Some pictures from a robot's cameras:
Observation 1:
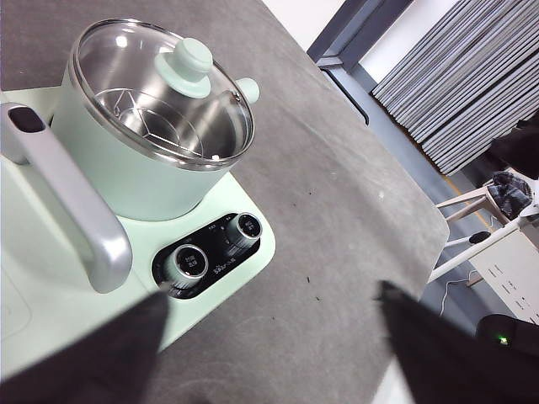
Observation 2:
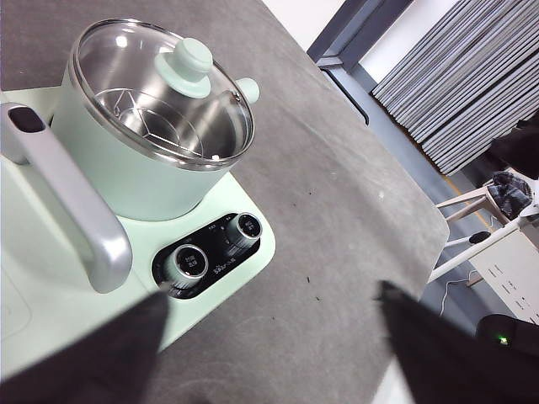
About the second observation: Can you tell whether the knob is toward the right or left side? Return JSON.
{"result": "left"}
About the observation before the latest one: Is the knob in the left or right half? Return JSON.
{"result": "left"}
